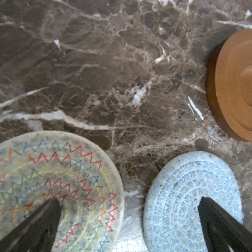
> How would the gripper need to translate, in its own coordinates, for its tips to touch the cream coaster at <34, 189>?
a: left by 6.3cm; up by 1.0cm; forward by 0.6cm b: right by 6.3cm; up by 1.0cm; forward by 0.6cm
a
